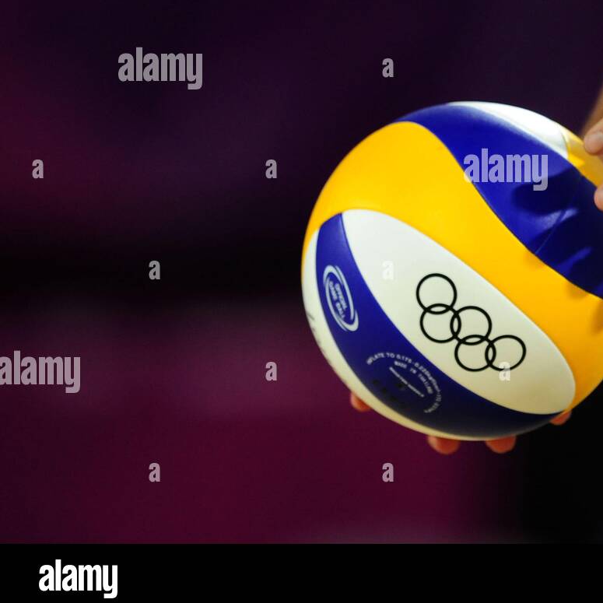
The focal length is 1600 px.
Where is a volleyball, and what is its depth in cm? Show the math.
Location: (468, 272)
Edge pixels: (387, 126), (550, 418)
Size in pixels = √((550 - 387)² + (418 - 126)²) = 334 px
Physical size ≈ 21.0 cm
Distance = focal length · physical size / size in pixels = 1600 · 21.0 / 334 = 100.6 cm
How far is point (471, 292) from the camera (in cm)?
99.3
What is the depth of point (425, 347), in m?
1.00
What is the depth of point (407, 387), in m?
1.01
